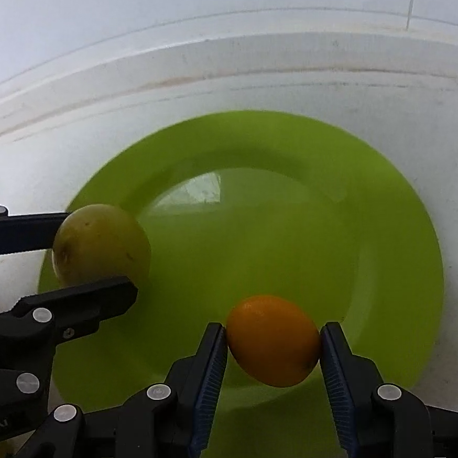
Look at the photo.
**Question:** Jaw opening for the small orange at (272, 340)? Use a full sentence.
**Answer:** The real width of the small orange at (272, 340) is roughly 3.7 cm.

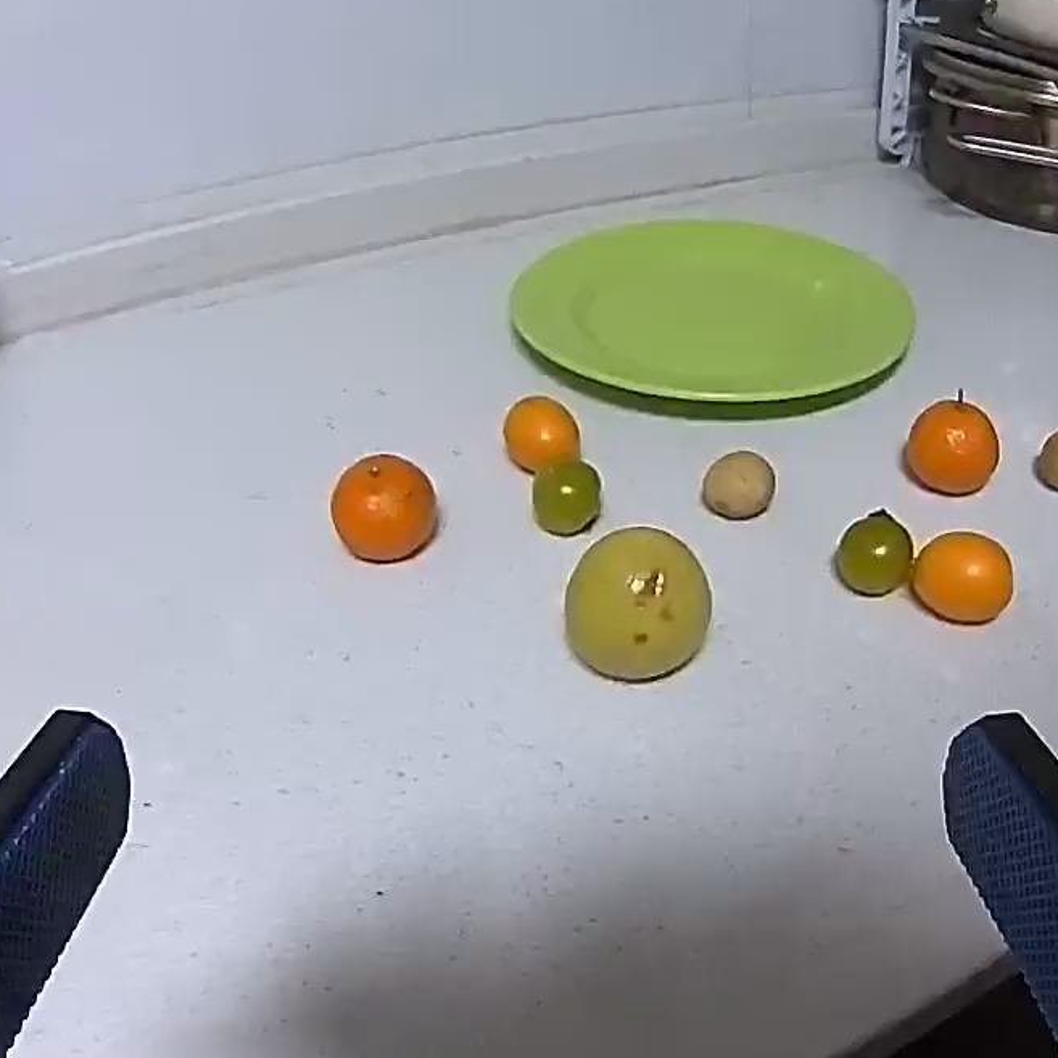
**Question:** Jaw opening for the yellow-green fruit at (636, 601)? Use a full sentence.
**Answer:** The real width of the yellow-green fruit at (636, 601) is roughly 4.7 cm.

